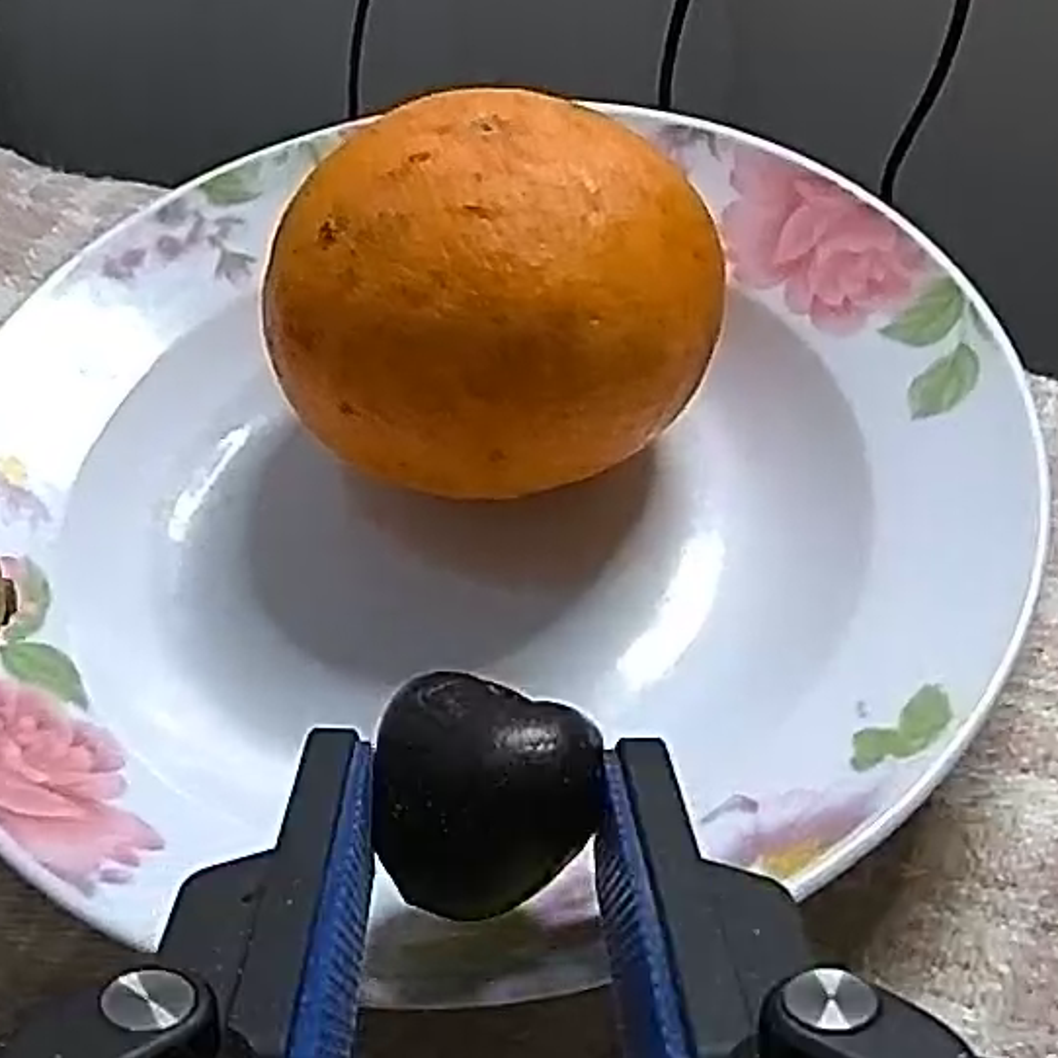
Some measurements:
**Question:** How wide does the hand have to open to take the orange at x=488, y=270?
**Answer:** Width-wise, the orange at x=488, y=270 comes in at 6.7 centimeters.

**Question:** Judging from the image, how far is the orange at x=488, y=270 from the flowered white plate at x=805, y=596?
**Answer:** Measured in 3D, the distance from the orange at x=488, y=270 to the flowered white plate at x=805, y=596 is 6.6 centimeters.

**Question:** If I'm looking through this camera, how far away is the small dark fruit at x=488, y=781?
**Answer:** The small dark fruit at x=488, y=781 is at a depth of 11.1 centimeters.

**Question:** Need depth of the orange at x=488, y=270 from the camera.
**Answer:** Seen from the camera, the orange at x=488, y=270 lies at a depth of 16.0 centimeters.

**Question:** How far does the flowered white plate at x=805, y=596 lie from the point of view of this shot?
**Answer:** The camera is separated from the flowered white plate at x=805, y=596 by 17.2 centimeters.

